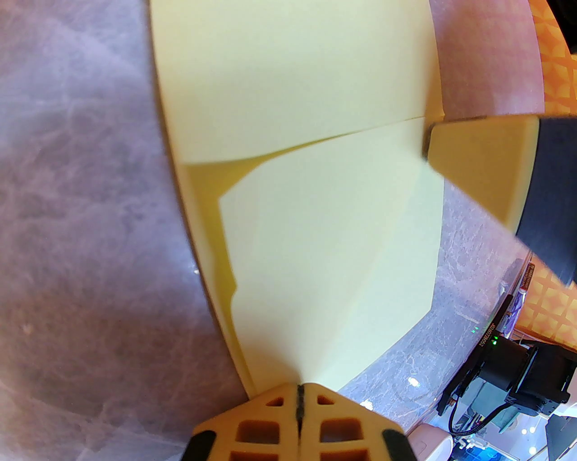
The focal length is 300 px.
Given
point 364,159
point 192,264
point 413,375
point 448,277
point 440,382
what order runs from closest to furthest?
1. point 192,264
2. point 364,159
3. point 448,277
4. point 413,375
5. point 440,382

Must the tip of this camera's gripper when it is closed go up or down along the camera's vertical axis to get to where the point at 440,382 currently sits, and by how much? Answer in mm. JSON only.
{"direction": "down", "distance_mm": 86}

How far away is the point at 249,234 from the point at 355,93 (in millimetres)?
44

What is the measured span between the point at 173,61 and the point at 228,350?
0.211 feet

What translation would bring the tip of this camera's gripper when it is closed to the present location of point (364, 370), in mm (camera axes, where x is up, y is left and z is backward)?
(-8, -37, -24)

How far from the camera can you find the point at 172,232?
2.09 inches

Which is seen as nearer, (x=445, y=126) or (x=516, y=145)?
(x=516, y=145)

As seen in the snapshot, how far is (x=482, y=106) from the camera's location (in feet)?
0.388

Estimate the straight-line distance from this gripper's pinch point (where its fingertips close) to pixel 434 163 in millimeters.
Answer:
91

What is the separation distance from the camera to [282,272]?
0.072m

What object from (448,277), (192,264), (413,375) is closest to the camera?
(192,264)

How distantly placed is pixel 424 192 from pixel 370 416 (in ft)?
0.254

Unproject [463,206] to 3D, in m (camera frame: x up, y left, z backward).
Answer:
(0.017, -0.085, -0.129)

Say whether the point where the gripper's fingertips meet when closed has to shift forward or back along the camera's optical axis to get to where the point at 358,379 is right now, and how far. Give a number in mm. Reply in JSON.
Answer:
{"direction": "forward", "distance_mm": 25}

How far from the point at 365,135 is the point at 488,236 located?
0.157m

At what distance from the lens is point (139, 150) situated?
0.146ft

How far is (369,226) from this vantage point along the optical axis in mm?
87

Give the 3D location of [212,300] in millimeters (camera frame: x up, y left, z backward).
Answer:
(-13, 16, -63)

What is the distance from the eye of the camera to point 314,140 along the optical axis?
0.066 m

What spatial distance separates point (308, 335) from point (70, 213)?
70 millimetres

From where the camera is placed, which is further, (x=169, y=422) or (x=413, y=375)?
(x=413, y=375)

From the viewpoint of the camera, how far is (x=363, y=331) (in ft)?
0.342

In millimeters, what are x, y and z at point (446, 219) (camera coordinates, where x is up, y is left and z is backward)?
(10, -68, -119)

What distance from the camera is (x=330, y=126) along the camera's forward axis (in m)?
0.067

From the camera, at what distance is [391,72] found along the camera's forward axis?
0.240 ft

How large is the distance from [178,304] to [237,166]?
0.098 feet

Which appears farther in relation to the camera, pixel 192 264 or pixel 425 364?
pixel 425 364
